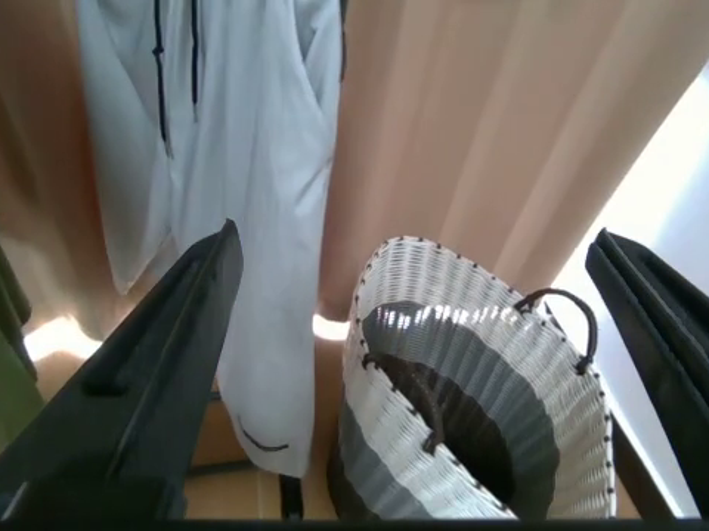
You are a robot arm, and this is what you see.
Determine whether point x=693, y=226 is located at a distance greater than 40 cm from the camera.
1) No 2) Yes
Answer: 2
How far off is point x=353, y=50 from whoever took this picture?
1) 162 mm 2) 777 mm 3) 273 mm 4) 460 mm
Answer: 2
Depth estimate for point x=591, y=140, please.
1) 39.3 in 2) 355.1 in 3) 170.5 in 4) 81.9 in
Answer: 1
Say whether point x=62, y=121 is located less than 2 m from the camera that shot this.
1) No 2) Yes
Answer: 2
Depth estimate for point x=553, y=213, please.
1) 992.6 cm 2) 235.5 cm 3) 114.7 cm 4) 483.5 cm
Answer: 3
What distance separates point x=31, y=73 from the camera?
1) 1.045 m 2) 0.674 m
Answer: 2
